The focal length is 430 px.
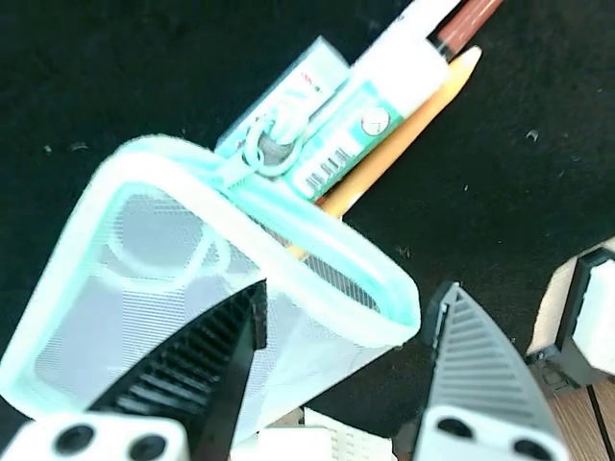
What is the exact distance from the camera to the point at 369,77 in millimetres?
145

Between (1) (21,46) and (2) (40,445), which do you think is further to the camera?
(1) (21,46)

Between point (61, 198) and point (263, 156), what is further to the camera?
point (61, 198)

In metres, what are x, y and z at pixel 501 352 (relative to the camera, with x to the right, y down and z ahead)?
(0.044, 0.028, 0.098)

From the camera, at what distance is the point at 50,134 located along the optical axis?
0.611 ft

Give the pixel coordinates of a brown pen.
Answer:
[473, 17]

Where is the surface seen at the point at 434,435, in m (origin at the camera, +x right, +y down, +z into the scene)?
(0.022, 0.035, 0.074)

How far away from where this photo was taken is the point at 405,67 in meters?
0.142

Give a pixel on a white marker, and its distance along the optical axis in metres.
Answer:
[424, 15], 0.140 metres

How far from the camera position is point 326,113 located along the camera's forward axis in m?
0.152

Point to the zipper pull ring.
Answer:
[264,148]

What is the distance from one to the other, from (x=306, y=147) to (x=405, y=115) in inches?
1.40

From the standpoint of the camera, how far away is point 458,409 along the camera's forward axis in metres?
0.079

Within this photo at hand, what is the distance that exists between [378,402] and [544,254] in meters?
0.126

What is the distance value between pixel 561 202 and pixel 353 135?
0.108 m

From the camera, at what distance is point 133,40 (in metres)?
0.167

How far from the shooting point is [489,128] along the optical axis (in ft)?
0.585

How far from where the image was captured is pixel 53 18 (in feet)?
0.537
